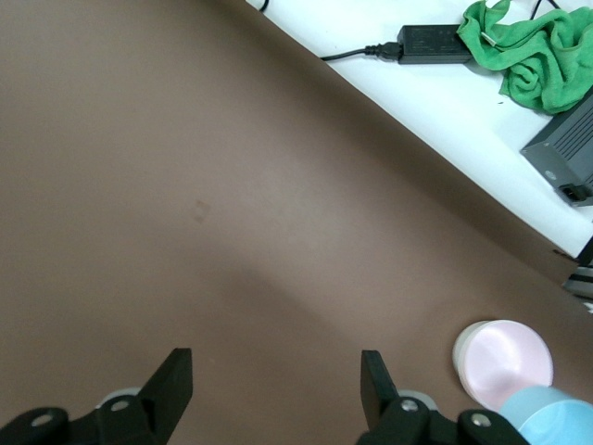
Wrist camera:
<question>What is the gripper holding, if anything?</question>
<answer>Nothing</answer>
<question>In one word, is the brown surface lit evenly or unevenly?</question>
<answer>Unevenly</answer>
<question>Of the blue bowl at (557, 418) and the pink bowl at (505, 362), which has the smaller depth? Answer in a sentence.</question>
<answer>The blue bowl is closest.</answer>
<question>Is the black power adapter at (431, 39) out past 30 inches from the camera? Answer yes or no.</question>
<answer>No.</answer>
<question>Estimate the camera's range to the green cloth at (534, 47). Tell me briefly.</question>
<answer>Roughly 19.9 inches from the viewpoint.</answer>
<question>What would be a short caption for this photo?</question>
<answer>Gripper above a brown surface</answer>
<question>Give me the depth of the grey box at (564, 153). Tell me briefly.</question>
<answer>Close to 19.0 inches.</answer>
